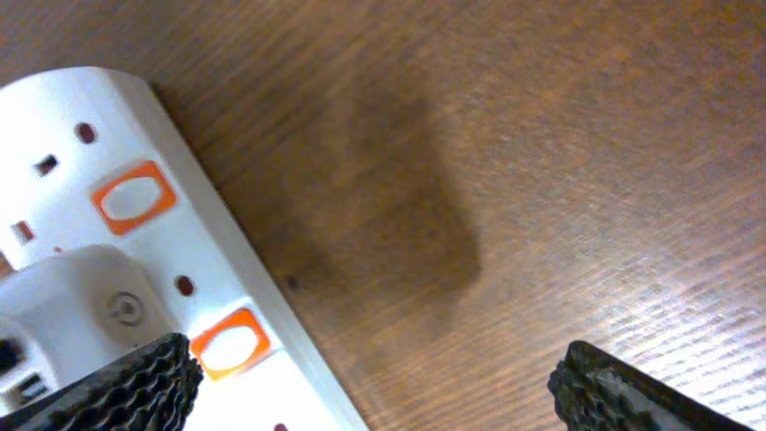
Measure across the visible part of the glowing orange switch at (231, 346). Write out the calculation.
Physical size ≈ 1.6 cm
Edges: (217, 325), (246, 369)
Apparent size = √((246 − 217)² + (369 − 325)²) = 53 px
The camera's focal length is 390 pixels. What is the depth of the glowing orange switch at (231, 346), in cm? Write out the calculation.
Distance = focal length × physical size ÷ apparent size = 390 × 1.6 ÷ 53 = 11.8 cm
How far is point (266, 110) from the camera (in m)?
0.14
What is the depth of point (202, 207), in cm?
12.5
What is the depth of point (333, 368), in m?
0.14
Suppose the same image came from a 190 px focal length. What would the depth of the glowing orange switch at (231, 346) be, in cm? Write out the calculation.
Distance = focal length × physical size ÷ apparent size = 190 × 1.6 ÷ 53 = 5.7 cm
